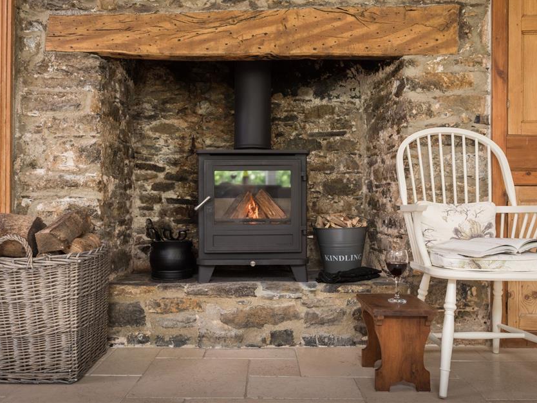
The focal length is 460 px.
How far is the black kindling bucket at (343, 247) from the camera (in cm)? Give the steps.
Edges: (314, 233), (366, 233)
Physical size ~ 31.9 cm
Size in pixels = 366 - 314 = 52 px
Distance = focal length * physical size / size in pixels = 460 * 31.9 / 52 = 282.2 cm
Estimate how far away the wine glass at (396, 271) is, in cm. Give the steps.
Edges: (396, 249), (396, 303)
Physical size ~ 23.9 cm
Size in pixels = 303 - 249 = 54 px
Distance = focal length * physical size / size in pixels = 460 * 23.9 / 54 = 203.6 cm
